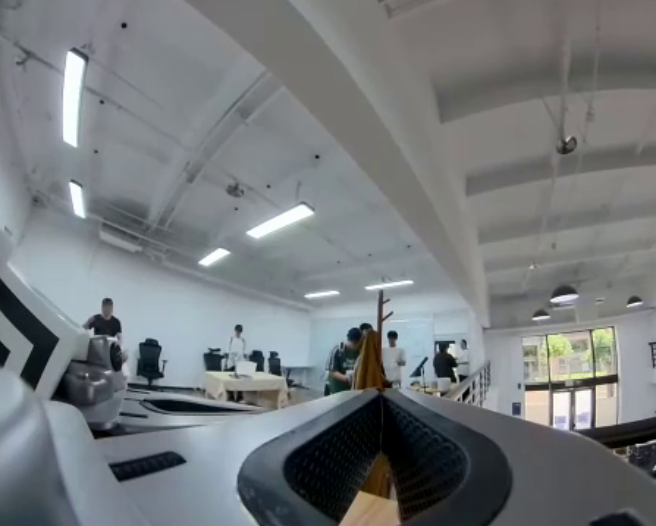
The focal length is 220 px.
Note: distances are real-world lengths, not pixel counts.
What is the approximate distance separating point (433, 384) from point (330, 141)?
361.6cm

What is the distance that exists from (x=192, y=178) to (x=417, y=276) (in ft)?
16.355

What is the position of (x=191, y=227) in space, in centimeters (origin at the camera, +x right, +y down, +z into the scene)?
(-295.6, -78.7, 464.2)

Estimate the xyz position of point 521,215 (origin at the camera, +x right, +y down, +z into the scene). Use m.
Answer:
(3.424, -0.961, 3.008)

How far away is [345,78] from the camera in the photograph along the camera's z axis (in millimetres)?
621

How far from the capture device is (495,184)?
2.514 meters

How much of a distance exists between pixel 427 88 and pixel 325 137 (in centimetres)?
126.0

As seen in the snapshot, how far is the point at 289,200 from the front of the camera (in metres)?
3.713

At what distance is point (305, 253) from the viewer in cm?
555.2

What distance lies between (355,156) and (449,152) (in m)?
2.191

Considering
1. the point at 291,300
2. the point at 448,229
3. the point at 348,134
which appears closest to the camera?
the point at 348,134

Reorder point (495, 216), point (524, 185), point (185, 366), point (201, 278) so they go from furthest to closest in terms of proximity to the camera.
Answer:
1. point (201, 278)
2. point (185, 366)
3. point (495, 216)
4. point (524, 185)

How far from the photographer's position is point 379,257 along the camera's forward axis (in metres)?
5.355

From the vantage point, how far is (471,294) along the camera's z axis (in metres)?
2.616

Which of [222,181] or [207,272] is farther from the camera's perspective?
[207,272]

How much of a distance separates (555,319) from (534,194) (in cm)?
400.8

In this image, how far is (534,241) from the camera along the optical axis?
3239 mm

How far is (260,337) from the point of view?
599.8cm

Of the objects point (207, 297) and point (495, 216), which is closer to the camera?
point (495, 216)

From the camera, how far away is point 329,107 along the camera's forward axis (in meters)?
0.730

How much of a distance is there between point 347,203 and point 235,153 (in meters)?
1.814

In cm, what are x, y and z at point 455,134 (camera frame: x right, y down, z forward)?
(140.9, -156.1, 213.2)
